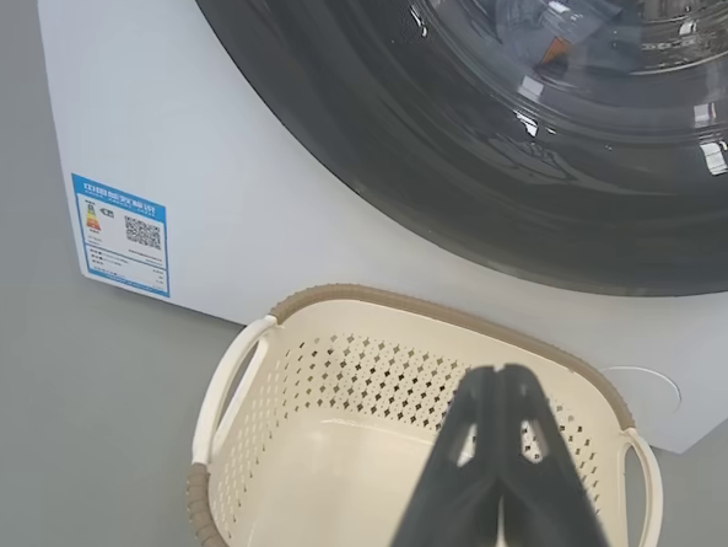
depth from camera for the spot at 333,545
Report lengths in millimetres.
448 mm.

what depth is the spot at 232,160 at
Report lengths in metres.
0.410 m.

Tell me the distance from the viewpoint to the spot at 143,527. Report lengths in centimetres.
44.0 cm.

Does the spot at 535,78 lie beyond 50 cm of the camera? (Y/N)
N.

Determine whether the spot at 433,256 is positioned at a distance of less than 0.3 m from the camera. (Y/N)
N.

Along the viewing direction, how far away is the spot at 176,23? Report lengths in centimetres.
35.4 cm.

